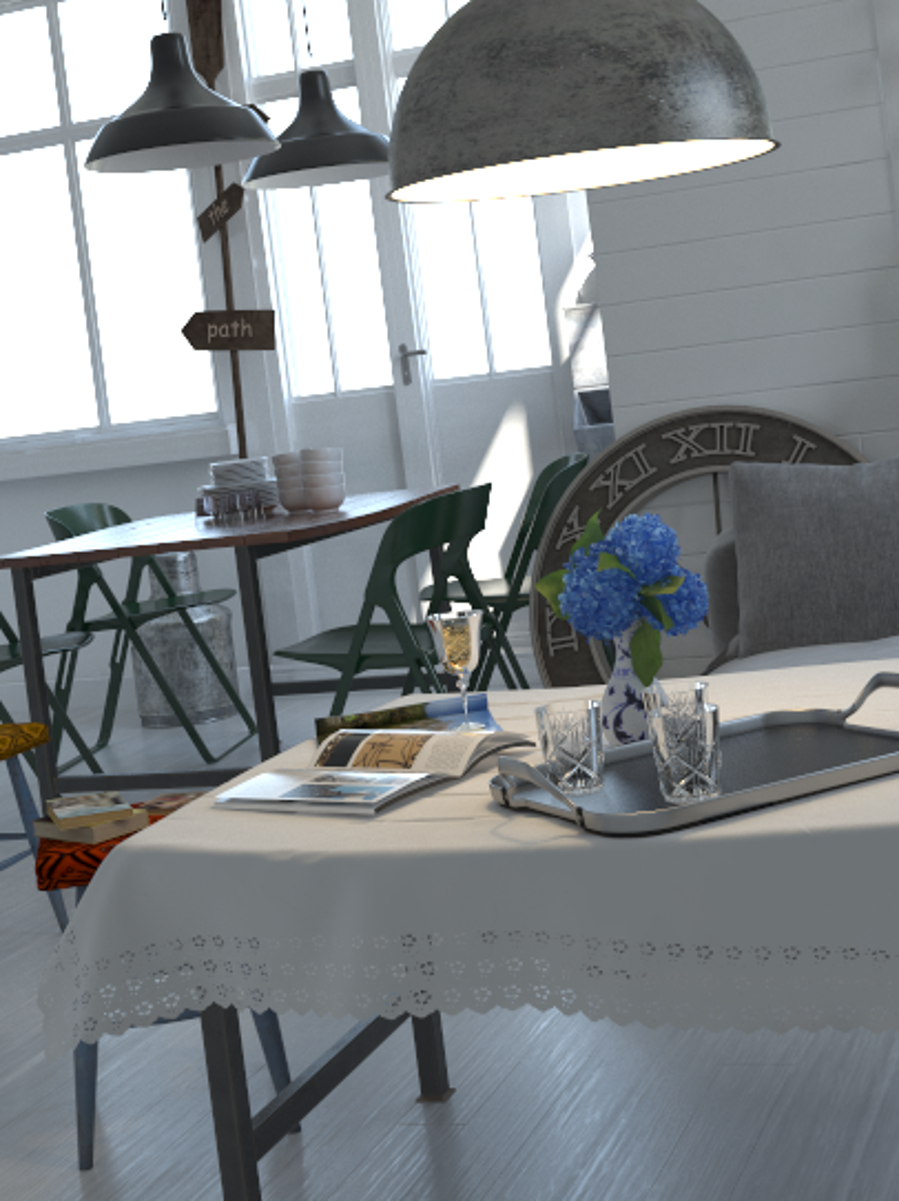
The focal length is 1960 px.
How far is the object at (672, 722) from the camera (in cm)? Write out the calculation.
Edge pixels: (694, 681), (694, 766)
Real size ≈ 11.8 cm
Apparent size = 766 - 681 = 85 px
Depth = focal length · real size / apparent size = 1960 · 11.8 / 85 = 272.1 cm
